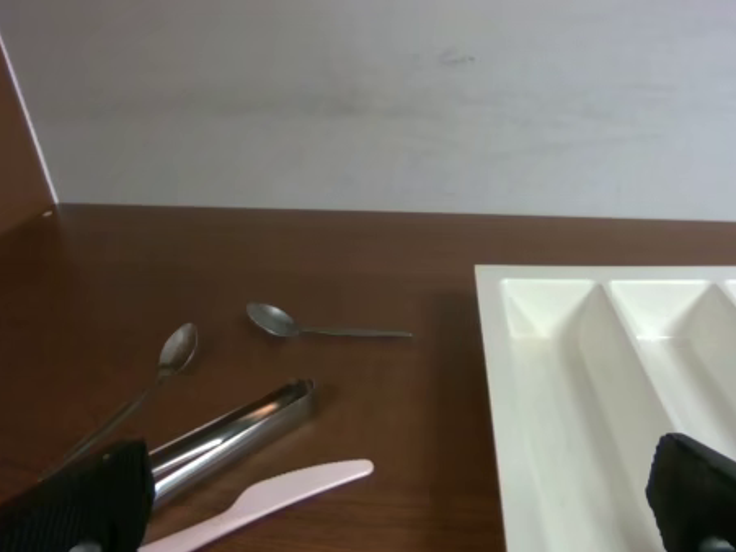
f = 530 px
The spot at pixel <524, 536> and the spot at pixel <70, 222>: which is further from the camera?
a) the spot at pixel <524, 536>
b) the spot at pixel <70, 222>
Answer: b
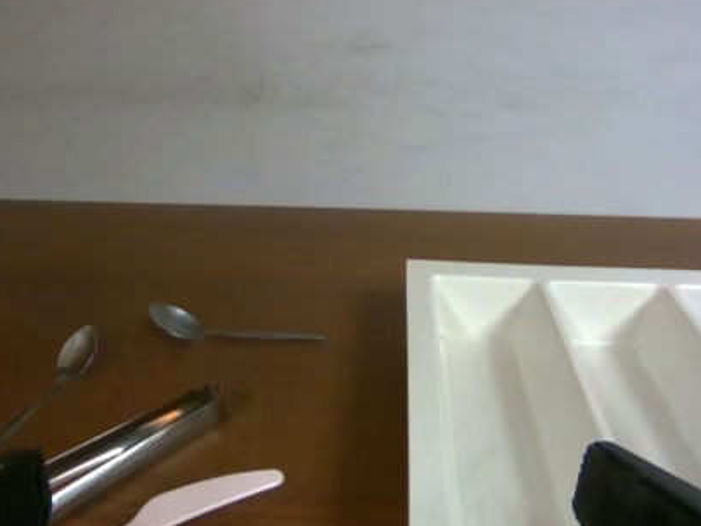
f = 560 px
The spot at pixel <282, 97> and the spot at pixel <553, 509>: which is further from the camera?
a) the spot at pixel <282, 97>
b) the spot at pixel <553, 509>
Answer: a
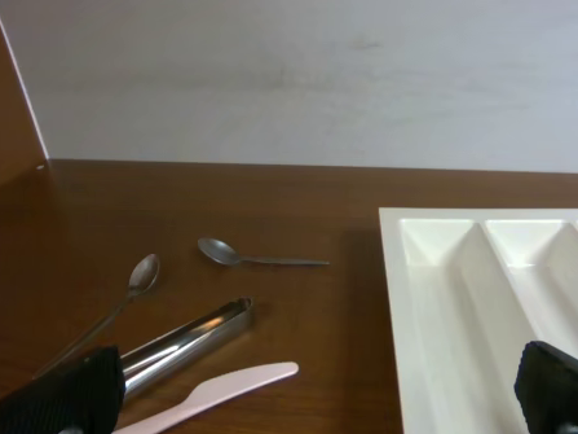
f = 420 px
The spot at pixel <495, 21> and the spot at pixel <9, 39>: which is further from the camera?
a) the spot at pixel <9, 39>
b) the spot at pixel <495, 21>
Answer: a
